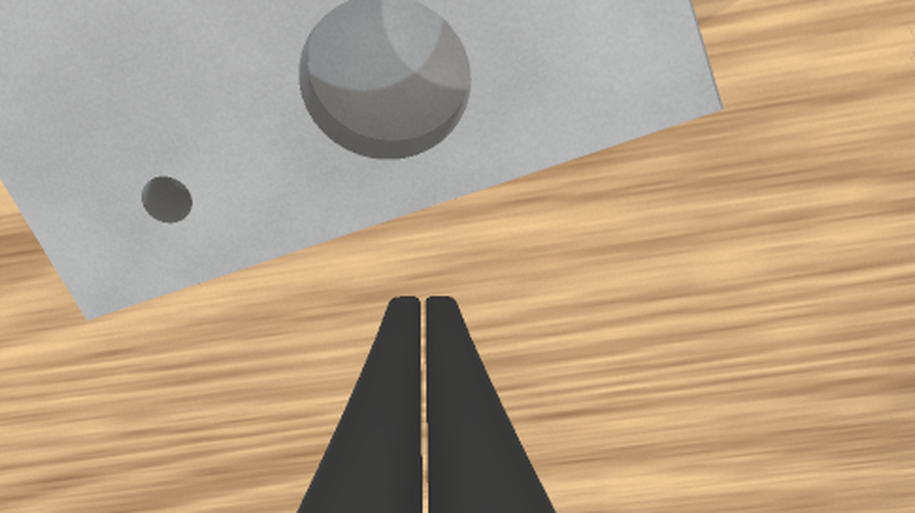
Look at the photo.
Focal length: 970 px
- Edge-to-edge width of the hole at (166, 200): 0.011 m
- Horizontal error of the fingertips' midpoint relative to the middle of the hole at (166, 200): 0.058 m
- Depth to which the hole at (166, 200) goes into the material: 0.016 m
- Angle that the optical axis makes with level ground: 61°
